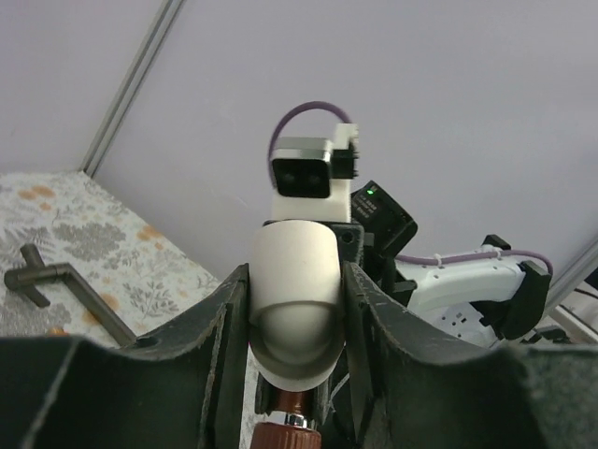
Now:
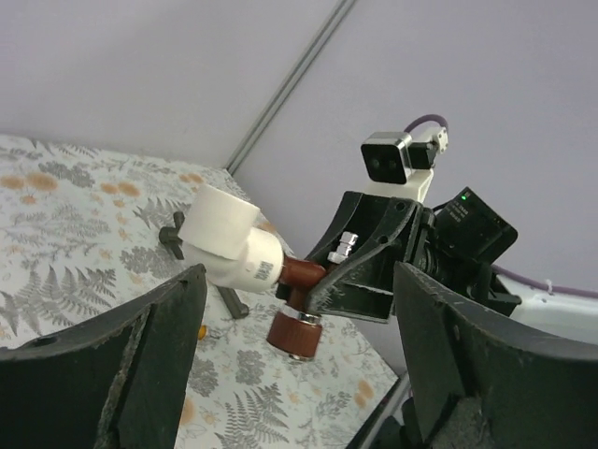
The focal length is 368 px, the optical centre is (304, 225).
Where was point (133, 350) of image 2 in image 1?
on the gripper
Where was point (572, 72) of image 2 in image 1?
[430, 40]
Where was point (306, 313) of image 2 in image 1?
moved
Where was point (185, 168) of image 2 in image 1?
[25, 181]
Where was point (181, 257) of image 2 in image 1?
[45, 303]
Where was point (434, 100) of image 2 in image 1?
[307, 73]
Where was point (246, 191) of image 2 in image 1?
[113, 193]
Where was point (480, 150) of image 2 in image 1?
[359, 121]
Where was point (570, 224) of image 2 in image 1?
[445, 183]
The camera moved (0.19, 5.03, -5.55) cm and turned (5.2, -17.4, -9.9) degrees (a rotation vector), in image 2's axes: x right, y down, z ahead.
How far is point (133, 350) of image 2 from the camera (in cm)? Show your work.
Match in image 1: it moves with the camera, so can't triangulate
Depth by eye ≈ 8.5 cm
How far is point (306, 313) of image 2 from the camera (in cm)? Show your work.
Match in image 1: it moved, so can't triangulate
Depth by eye ≈ 25.4 cm
